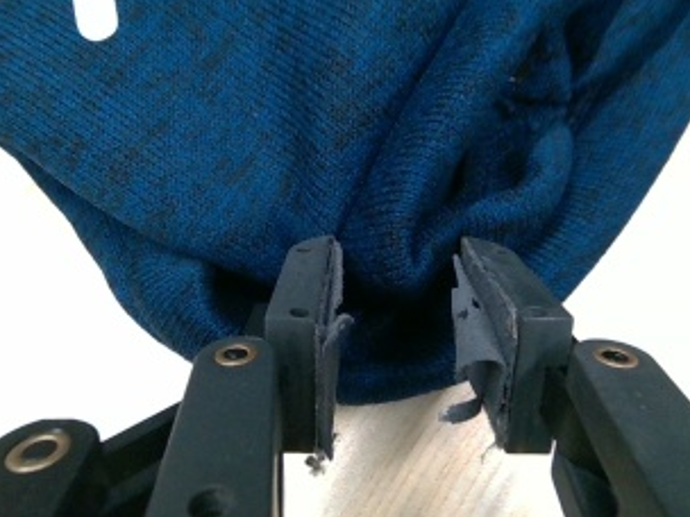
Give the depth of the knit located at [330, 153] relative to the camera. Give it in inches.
4.8 inches

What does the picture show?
A robot gripper with open jaws and peeling grey pads is at the edge of a crumpled, dark-flecked blue knit lying on a light wood-grained surface.

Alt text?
A black two-fingered gripper with worn pads over blue knitted fabric on a pale surface.

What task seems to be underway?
The gripper seems to be grasping or releasing a piece of fabric.

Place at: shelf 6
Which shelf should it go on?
Shelf 6

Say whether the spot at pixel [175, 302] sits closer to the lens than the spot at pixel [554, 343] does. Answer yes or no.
No

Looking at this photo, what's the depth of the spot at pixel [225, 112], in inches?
4.9 inches

